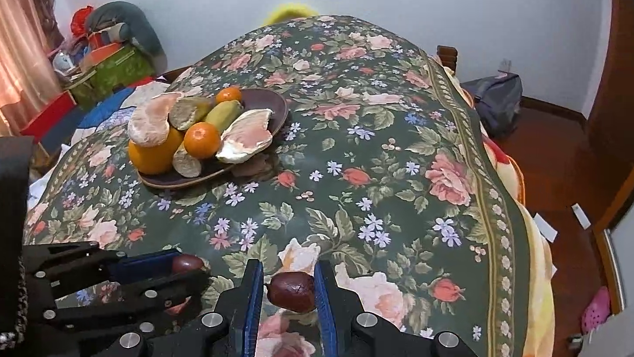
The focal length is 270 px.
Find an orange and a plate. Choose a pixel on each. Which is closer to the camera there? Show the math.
Orange: pixel (202, 139), depth ≈ 22.4 cm
Plate: pixel (253, 97), depth ≈ 33.7 cm
Comparison: 22.4 < 33.7
Closer to the camera: orange
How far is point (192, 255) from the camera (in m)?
0.184
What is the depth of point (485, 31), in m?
0.938
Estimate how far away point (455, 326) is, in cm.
13.6
